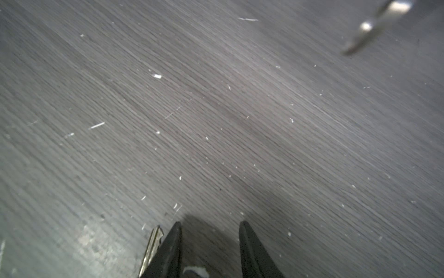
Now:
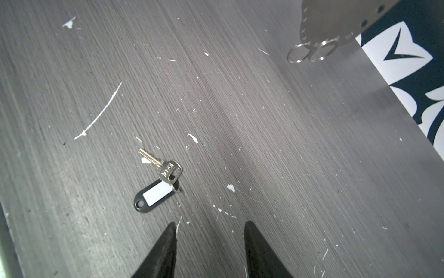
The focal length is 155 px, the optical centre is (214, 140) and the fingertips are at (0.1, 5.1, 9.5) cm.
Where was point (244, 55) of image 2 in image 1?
[221, 41]
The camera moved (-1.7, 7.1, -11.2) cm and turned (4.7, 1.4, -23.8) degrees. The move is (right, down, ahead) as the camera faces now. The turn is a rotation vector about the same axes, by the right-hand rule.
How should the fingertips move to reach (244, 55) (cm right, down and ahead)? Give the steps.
In image 1: (221, 41)
Lens distortion: small, but non-square pixels can throw off triangulation
Depth ≈ 26.8 cm
Right of the camera ≈ 5.3 cm
Down from the camera ≈ -13.7 cm
Offset = (right, down, depth) - fingertips = (5.3, -13.7, 26.8) - (0.1, 5.1, 9.5) = (5.2, -18.8, 17.3) cm
Between the fingers? no
